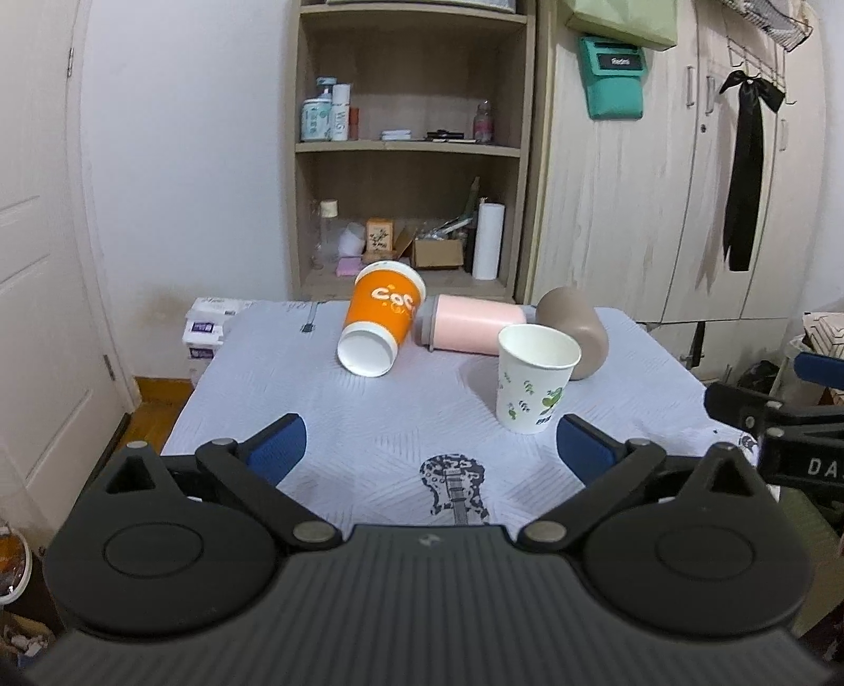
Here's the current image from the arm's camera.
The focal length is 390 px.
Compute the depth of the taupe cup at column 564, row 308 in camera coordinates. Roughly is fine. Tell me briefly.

Roughly 417 millimeters.

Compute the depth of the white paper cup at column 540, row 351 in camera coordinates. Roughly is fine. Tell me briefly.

Roughly 344 millimeters.

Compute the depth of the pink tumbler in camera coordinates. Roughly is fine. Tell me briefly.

Roughly 429 millimeters.

